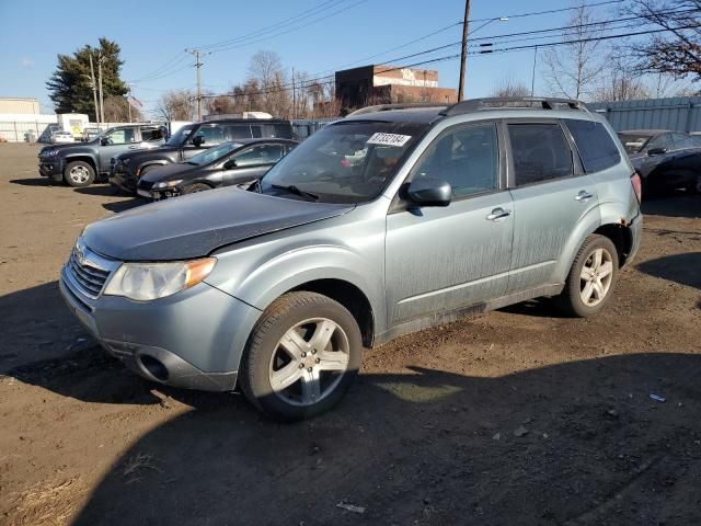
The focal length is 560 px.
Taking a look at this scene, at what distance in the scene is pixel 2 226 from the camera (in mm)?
10070

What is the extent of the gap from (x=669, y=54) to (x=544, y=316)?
16.3m

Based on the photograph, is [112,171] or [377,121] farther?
[112,171]

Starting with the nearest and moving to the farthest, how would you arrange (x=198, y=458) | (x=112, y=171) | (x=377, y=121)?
(x=198, y=458) → (x=377, y=121) → (x=112, y=171)

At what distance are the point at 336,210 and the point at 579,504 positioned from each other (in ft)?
6.71

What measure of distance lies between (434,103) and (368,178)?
1.35m

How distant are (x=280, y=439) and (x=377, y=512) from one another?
0.79 m

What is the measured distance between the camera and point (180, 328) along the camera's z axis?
2.86 meters

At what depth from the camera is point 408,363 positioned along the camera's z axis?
4.14 meters

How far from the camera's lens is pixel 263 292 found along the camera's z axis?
118 inches

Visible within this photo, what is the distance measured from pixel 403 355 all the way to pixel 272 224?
1.62 metres

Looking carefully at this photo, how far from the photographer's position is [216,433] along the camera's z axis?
3.23 m

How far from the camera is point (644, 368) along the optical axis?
4082 mm

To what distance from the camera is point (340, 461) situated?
296 cm

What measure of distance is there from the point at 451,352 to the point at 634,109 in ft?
63.8

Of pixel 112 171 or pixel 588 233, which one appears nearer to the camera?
pixel 588 233

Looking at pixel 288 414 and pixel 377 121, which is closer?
pixel 288 414

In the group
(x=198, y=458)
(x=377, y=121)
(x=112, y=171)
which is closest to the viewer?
(x=198, y=458)

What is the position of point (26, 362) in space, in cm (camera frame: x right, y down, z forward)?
(-242, 74, 416)

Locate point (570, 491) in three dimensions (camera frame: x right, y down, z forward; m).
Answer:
(1.06, 1.11, 2.71)

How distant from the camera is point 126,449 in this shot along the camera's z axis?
3059 mm

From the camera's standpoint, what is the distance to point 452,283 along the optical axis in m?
3.88

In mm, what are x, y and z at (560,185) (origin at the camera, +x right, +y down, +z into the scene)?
(1681, -619, 4473)
